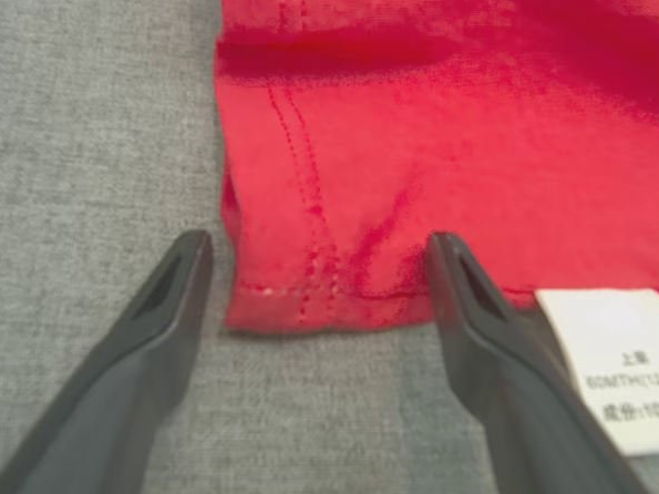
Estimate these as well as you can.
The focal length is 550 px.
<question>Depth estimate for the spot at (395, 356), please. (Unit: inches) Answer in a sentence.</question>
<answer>The distance between the lens and the spot at (395, 356) is 4.0 in.</answer>
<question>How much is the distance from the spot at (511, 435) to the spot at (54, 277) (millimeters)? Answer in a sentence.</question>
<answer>The segment joining the spot at (511, 435) and the spot at (54, 277) has a length of 77 mm.</answer>
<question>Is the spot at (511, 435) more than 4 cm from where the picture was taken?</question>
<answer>Yes.</answer>
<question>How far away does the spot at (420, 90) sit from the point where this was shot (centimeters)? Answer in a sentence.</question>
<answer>The depth of the spot at (420, 90) is 13.5 cm.</answer>
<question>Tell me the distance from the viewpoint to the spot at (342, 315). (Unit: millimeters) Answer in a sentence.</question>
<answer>The depth of the spot at (342, 315) is 100 mm.</answer>
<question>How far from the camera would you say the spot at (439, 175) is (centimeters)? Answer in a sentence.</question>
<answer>The camera is separated from the spot at (439, 175) by 12.3 cm.</answer>
